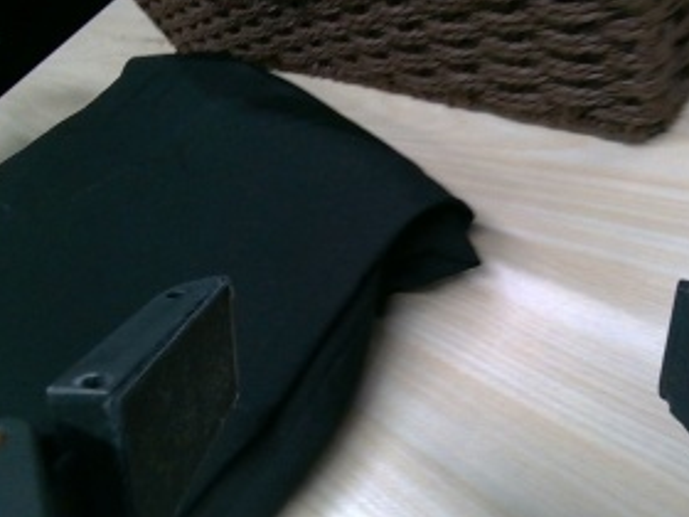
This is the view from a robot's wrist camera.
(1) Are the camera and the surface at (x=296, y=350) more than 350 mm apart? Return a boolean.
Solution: false
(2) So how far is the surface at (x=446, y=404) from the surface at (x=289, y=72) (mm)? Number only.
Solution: 245
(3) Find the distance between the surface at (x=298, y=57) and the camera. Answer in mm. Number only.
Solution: 312
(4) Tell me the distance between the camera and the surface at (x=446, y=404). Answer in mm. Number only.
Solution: 163
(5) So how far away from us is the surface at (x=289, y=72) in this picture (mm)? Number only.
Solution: 336
